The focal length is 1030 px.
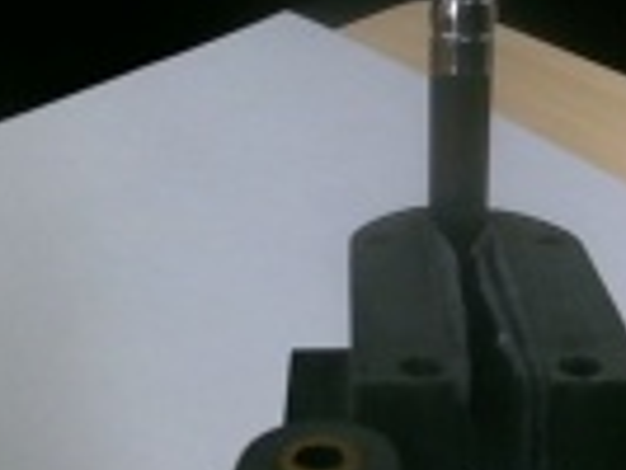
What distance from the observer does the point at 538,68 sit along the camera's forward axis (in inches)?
22.02

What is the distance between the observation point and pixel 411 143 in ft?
1.544

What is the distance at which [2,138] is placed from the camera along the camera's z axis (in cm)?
54.4

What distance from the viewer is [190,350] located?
373 mm

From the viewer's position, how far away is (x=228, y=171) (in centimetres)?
47.6

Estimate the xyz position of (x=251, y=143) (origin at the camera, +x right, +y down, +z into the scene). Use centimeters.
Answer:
(-2.9, -4.4, 49.4)

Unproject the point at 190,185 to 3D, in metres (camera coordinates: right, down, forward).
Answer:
(-0.055, -0.023, 0.470)

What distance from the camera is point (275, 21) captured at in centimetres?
61.6

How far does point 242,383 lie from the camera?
0.354 meters

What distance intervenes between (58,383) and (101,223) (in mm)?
104

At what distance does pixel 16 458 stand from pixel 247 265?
0.117 metres

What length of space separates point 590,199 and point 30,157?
0.276m

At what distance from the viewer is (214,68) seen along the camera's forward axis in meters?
0.574

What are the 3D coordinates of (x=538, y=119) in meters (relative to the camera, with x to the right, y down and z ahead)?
(0.115, -0.059, 0.513)

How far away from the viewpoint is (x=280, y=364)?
0.358 metres

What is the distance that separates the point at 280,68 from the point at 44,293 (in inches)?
8.02
